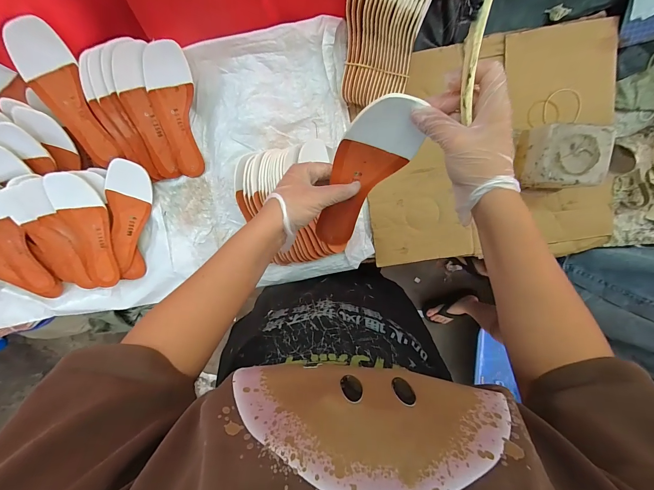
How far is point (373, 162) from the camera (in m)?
0.371
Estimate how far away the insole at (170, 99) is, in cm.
59.2
